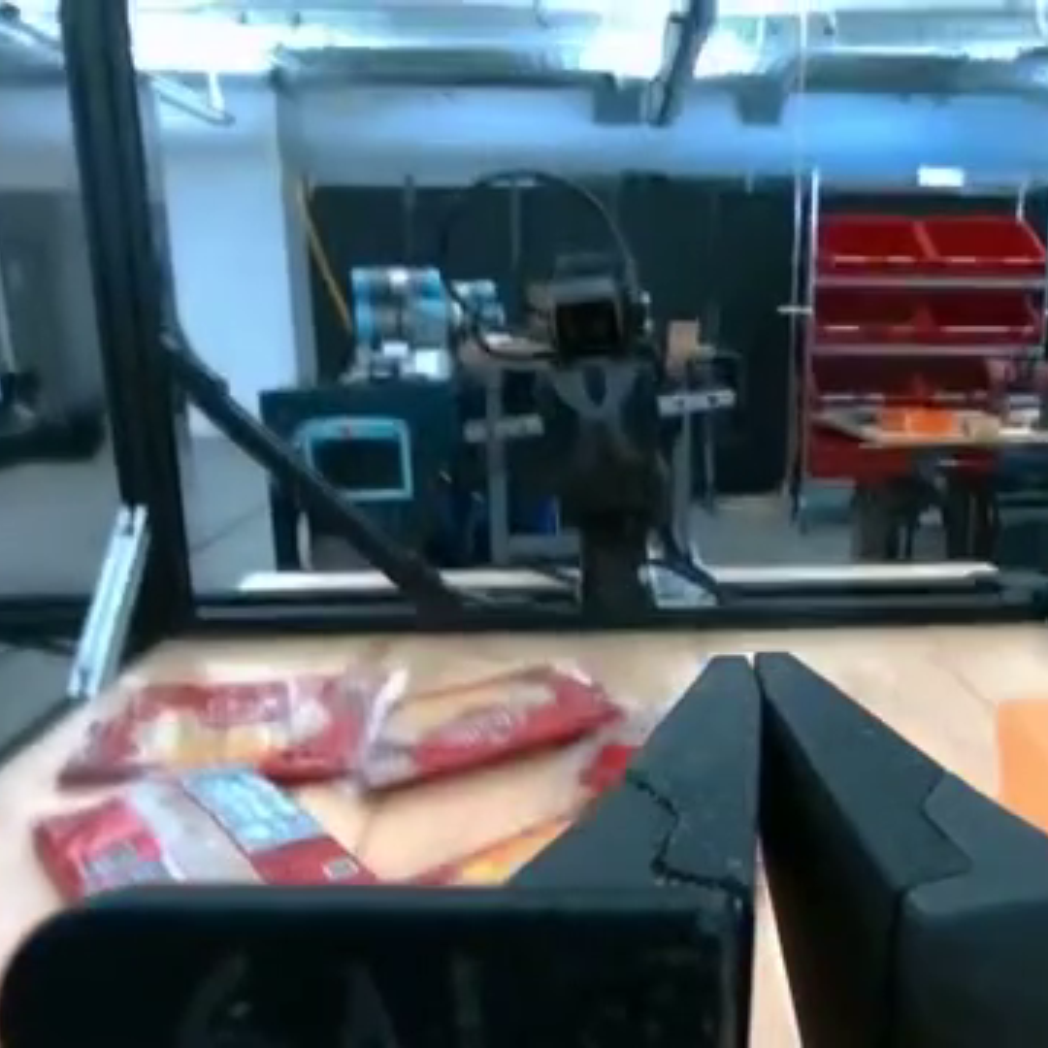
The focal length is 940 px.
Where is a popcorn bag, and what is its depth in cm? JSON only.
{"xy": [289, 726], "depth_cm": 55.9}
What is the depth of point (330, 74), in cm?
460.8
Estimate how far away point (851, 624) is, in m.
0.775
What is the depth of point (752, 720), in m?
0.085
